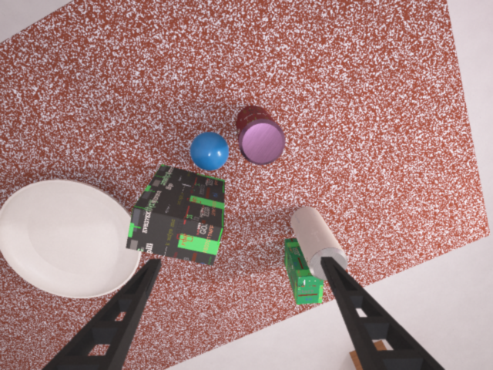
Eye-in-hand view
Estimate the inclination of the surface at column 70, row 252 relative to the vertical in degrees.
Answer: 90°
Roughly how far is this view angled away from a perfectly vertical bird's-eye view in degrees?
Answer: 22°
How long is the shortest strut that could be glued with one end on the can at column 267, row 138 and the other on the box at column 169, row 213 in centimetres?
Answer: 7.6 centimetres
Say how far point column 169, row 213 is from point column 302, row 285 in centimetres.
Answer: 23.3 centimetres
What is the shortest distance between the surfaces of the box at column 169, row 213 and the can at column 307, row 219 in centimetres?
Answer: 12.8 centimetres
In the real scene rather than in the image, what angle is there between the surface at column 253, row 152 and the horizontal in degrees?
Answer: 0°
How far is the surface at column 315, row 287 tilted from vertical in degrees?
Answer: 90°
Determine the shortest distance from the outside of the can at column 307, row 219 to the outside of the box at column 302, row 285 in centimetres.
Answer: 1.1 centimetres
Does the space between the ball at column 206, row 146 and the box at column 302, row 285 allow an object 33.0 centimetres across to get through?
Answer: No
